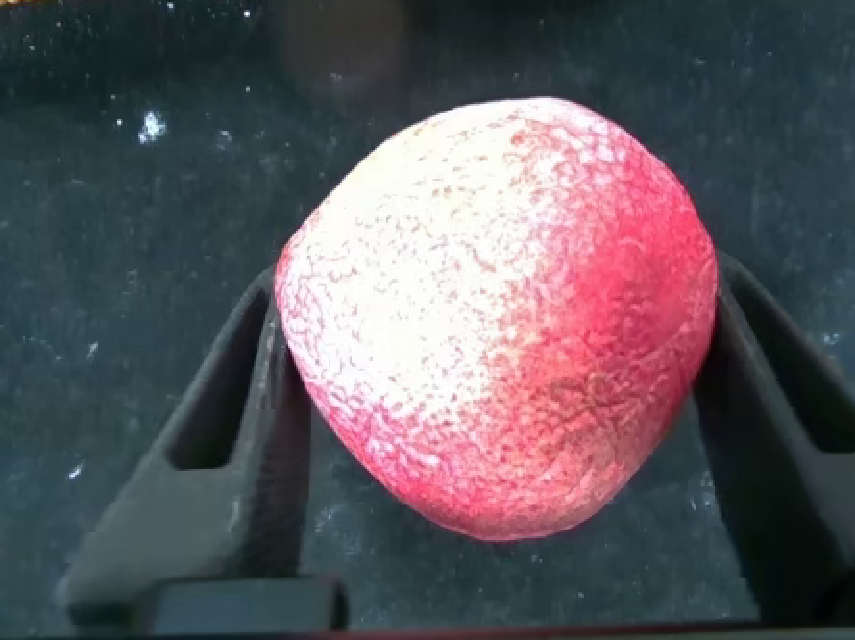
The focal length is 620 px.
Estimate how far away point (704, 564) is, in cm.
15.5
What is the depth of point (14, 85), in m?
0.127
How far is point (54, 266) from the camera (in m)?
0.133
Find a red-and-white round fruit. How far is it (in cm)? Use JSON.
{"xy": [498, 273], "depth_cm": 8.2}
